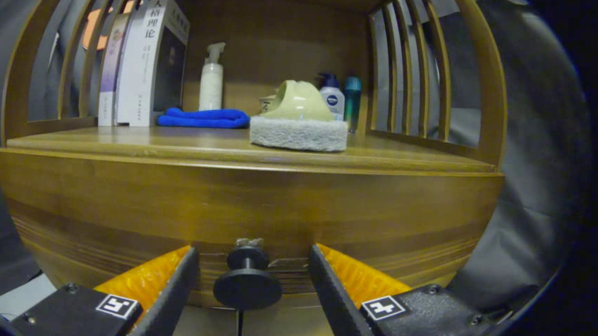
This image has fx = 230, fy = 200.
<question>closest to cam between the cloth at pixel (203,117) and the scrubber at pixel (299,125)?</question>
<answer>the scrubber</answer>
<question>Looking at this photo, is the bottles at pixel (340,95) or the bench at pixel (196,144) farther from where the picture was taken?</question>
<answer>the bottles</answer>
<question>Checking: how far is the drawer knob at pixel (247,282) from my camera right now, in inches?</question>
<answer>about 4.1 inches</answer>
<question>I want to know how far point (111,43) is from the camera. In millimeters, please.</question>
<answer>about 214 millimeters</answer>
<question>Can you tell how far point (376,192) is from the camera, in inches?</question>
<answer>about 5.7 inches</answer>
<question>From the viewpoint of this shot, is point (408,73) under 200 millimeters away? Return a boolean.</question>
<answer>false</answer>
